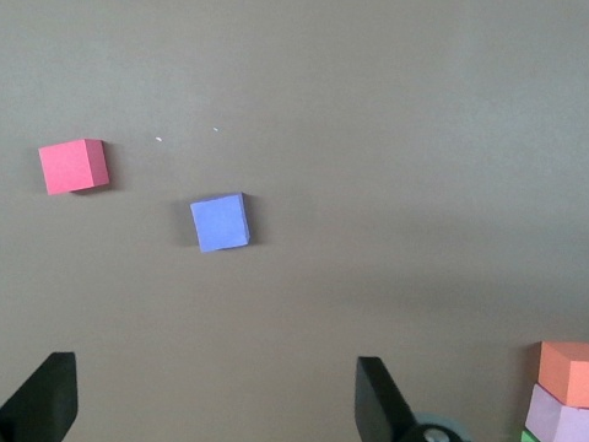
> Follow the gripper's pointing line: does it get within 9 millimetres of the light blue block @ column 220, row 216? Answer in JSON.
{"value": false}
